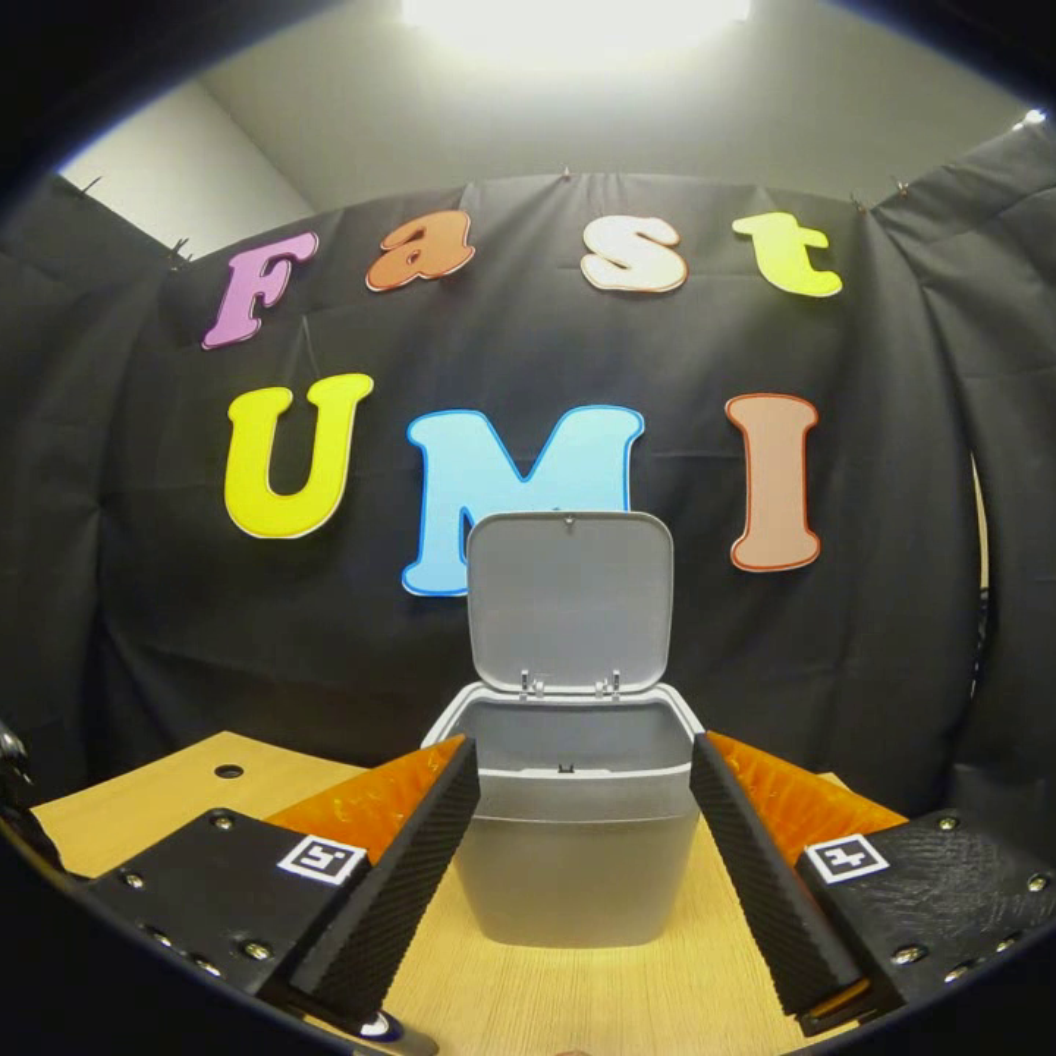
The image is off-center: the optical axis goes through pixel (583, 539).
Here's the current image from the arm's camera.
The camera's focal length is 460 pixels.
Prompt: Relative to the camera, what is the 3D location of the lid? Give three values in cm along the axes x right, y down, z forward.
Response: (-1.4, 2.6, 42.1)

